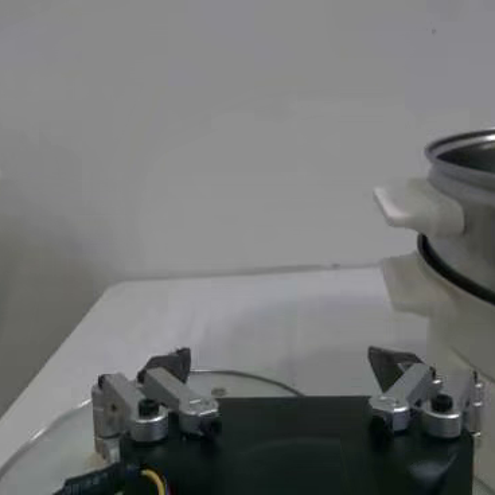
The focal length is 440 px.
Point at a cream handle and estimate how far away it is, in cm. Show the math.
Location: (417, 209)
Edge pixels: (379, 207), (460, 207)
Apparent size = 460 - 379 = 81 px
True size ≈ 4.9 cm
Distance = focal length · true size / apparent size = 440 · 4.9 / 81 = 26.6 cm
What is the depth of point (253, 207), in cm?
66.0
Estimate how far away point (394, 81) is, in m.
0.585
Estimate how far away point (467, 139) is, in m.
0.381
